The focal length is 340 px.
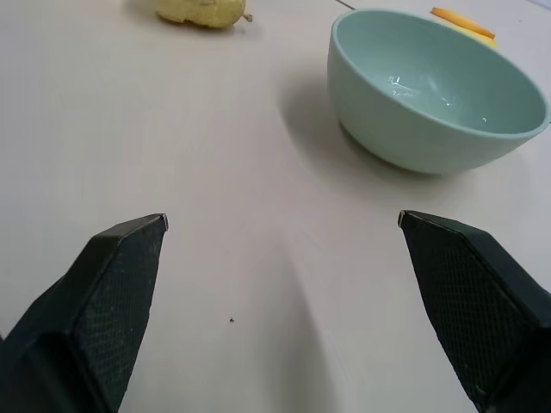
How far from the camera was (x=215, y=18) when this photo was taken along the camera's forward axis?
27.4cm

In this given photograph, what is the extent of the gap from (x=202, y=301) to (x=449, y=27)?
262 mm

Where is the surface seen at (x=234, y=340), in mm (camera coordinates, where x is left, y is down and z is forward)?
(15, 54, 138)

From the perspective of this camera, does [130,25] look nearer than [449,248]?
No

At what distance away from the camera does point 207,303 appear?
14.5 centimetres

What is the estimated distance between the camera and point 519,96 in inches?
8.67

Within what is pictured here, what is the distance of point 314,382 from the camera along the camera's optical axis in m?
0.13

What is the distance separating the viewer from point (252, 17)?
0.31m

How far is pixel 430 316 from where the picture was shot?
8.5 centimetres

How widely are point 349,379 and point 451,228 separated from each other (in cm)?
8.6

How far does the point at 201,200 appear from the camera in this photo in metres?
0.18

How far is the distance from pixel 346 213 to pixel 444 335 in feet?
0.37

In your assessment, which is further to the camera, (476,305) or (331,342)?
(331,342)

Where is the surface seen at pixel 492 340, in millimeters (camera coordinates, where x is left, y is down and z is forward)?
(-42, 25, 64)

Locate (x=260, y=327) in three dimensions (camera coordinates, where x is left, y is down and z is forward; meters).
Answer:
(0.004, 0.051, 0.143)

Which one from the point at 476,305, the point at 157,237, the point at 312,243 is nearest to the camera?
the point at 476,305

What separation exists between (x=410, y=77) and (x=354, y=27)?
0.06m

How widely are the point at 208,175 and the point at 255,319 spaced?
8.6 centimetres

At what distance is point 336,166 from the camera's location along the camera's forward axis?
21.3 centimetres

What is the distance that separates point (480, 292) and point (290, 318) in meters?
0.09

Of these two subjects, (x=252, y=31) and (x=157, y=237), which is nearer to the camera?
(x=157, y=237)

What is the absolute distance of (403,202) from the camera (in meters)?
0.20

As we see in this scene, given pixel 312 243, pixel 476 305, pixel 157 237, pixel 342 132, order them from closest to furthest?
pixel 476 305, pixel 157 237, pixel 312 243, pixel 342 132
